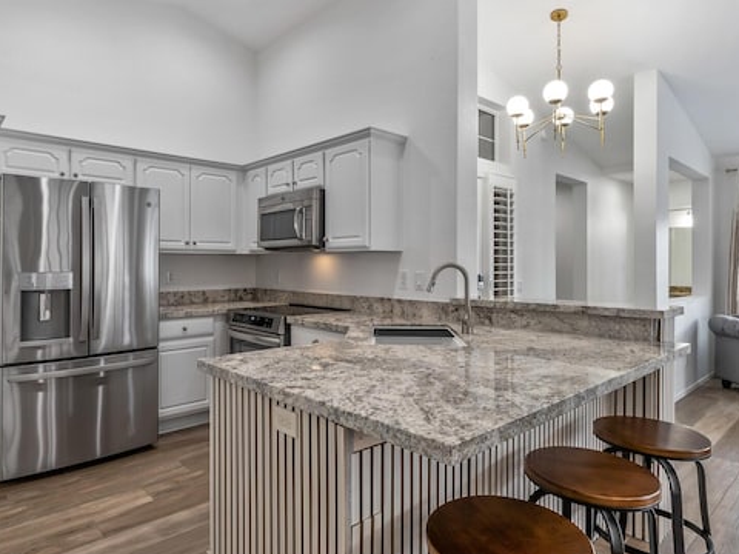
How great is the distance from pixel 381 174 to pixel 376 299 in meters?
0.98

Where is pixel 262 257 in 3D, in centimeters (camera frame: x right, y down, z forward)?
(-113, -21, 497)

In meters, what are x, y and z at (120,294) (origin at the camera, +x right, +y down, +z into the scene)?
(-1.72, 0.12, 3.20)

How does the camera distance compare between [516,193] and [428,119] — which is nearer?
[428,119]

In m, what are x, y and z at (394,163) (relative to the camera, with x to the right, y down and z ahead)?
(0.18, -0.84, 3.57)

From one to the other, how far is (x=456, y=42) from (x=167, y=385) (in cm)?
327

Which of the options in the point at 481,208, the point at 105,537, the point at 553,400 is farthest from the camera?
the point at 481,208

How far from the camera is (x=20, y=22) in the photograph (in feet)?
11.3

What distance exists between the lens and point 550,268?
589cm

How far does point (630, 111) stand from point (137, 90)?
508 centimetres

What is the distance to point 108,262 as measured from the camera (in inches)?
123

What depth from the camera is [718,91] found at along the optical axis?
4795 millimetres

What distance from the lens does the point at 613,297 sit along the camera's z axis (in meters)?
7.47

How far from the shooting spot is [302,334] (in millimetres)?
3516

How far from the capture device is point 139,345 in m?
3.32

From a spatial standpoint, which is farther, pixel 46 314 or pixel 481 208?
pixel 481 208

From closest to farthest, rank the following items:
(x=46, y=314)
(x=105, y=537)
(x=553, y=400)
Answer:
1. (x=553, y=400)
2. (x=105, y=537)
3. (x=46, y=314)

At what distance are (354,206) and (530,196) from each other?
290cm

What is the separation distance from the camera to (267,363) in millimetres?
1712

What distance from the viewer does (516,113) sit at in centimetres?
390

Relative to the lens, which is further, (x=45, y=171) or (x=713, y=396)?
(x=713, y=396)

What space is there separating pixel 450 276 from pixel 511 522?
221 centimetres

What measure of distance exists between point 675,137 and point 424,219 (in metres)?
3.20
